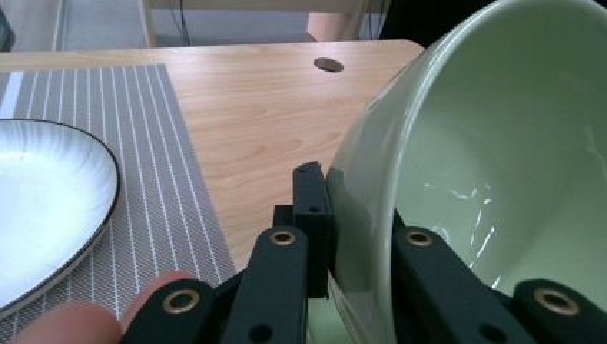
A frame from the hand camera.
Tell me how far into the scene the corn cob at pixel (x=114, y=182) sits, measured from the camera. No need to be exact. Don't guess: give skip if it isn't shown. skip
Do you think the bowl at pixel (x=501, y=144) or the surface at (x=72, y=19) is closer to the camera? Don't guess: give skip if it isn't shown. the bowl at pixel (x=501, y=144)
